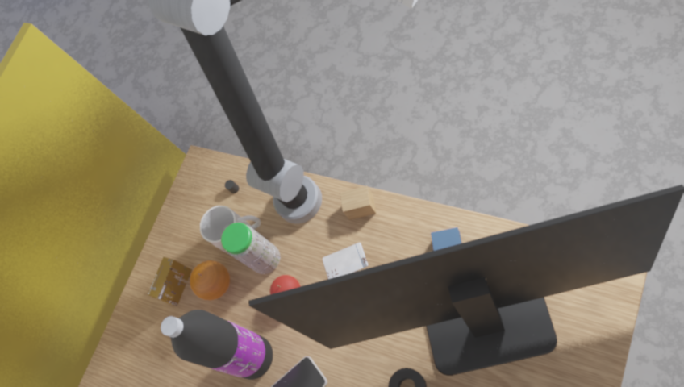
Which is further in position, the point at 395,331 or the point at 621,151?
the point at 621,151

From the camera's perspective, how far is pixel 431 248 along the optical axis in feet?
4.131

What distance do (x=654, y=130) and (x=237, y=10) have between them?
1.635 meters

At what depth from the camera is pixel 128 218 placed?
1544mm

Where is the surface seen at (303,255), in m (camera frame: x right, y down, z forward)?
(-0.080, 0.130, 1.338)

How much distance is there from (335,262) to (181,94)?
147.9 cm

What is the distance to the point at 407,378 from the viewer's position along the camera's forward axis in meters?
1.168

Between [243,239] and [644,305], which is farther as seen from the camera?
[644,305]

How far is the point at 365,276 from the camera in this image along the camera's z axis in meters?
0.836

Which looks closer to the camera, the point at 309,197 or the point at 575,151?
the point at 309,197

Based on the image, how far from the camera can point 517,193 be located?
77.36 inches

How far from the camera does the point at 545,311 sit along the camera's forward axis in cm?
113.9

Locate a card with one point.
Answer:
[345,261]

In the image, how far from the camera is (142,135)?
152.3cm

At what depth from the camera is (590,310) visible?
1127 millimetres

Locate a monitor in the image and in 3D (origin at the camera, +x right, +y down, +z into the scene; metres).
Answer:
(467, 277), at (0.179, 0.120, 0.916)

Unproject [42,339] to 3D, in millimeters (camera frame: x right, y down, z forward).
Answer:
(-647, 316, 1387)

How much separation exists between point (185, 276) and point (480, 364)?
64.8 centimetres

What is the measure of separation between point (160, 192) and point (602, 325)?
107.2cm
